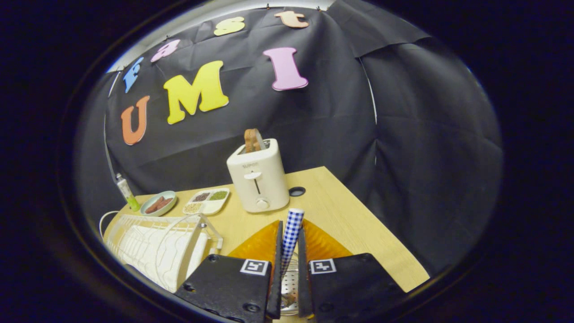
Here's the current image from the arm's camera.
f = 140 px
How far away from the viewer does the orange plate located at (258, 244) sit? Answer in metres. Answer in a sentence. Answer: The distance from the camera to the orange plate located at (258, 244) is 0.091 metres.
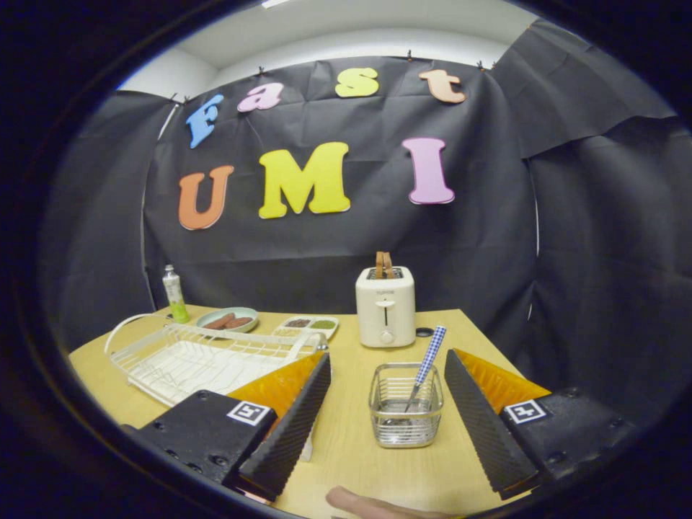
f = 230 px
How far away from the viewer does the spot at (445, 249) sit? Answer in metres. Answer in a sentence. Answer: The distance from the camera to the spot at (445, 249) is 0.755 metres.
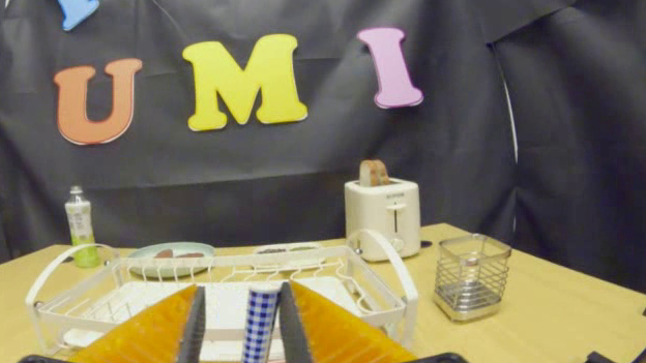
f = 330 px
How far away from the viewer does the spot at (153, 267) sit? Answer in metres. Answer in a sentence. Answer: The distance from the camera to the spot at (153, 267) is 0.496 metres.
